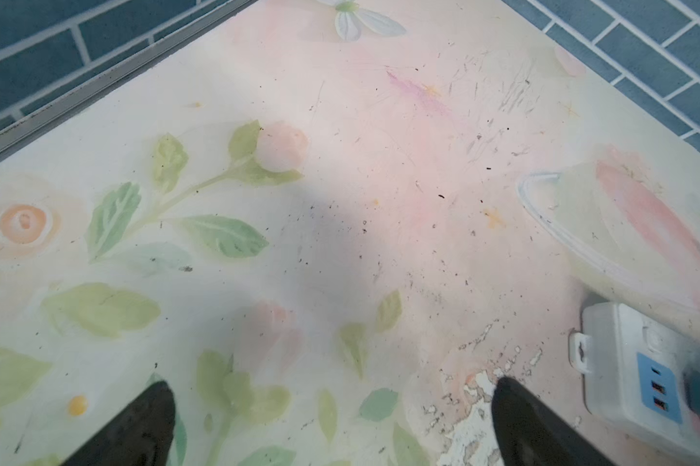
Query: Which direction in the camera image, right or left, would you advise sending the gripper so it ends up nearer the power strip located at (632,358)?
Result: Right
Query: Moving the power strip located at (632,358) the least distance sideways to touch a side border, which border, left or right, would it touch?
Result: Right
